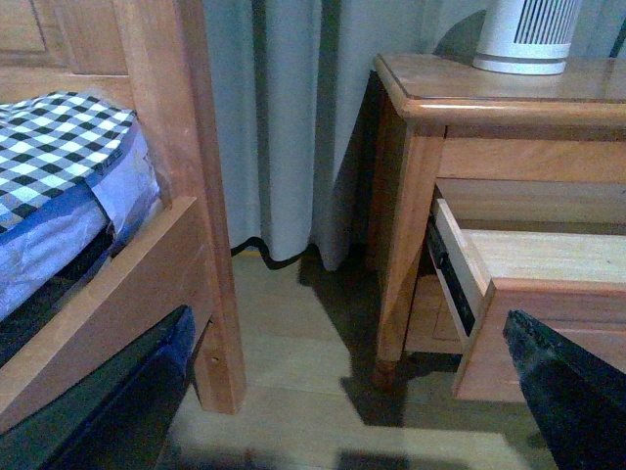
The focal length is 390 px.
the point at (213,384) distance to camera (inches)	23.1
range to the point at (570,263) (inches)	15.0
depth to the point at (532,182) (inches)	17.4
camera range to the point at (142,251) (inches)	12.6
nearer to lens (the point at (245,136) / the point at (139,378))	point at (139,378)
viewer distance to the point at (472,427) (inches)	24.1
